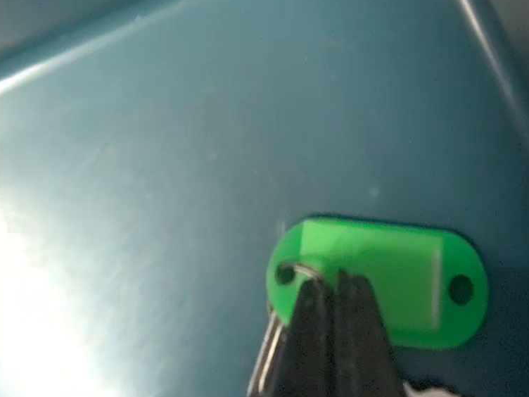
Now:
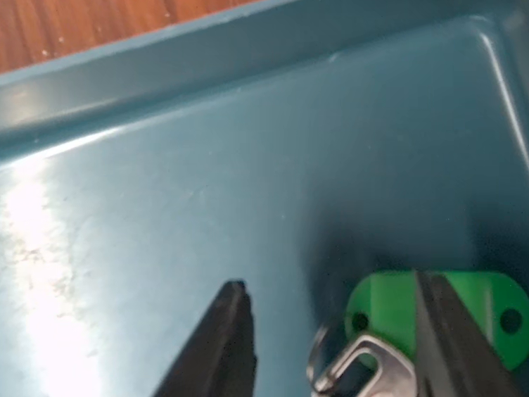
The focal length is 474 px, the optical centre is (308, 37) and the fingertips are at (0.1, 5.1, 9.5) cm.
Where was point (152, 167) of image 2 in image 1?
[41, 129]
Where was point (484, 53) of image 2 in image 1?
out of view
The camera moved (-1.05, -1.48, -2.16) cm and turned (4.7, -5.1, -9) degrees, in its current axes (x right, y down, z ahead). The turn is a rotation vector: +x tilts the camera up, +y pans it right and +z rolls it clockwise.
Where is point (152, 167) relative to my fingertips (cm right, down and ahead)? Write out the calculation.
Same point in image 1: (41, 129)
Lens distortion: small
Corrected for the turn = (41, 129) rotated by (-4.7, 5.1, 9) degrees = (77, 126)
Parallax in x = 77 − 152 = -75 px
Pixels from centre = 77 − 308 = -231 px
Depth = (focal length × move right − pixels from centre × move ahead) ÷ parallax = (474 × (-1.05) − (-231) × (-2.16)) ÷ (-75) = (-497.7 − 498.96) ÷ (-75) = -996.66 ÷ (-75) = 13.3 cm
Right of the camera ≈ -4.4 cm
Down from the camera ≈ 3.4 cm
From the fingertips = (right, down, depth) − fingertips = (-4.4, 3.4, 13.3) − (0.1, 5.1, 9.5) = (-4.5, -1.7, 3.8) cm
Would the fingertips close on that exact spot? no
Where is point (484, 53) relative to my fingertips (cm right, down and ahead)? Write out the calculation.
Same point in image 1: out of view, so can't triangulate
Estimated depth ≈ 15.1 cm
Right of the camera = (x − centre x) × depth ÷ focal length = (484 − 308) × 15.1 ÷ 474 = 5.6 cm
Down from the camera = (y − centre y) × depth ÷ focal length = (53 − 37) × 15.1 ÷ 474 = 0.5 cm
From the fingertips = (right, down, depth) − fingertips = (5.6, 0.5, 15.1) − (0.1, 5.1, 9.5) = (5.5, -4.6, 5.6) cm
Would the fingertips close on that exact spot? no
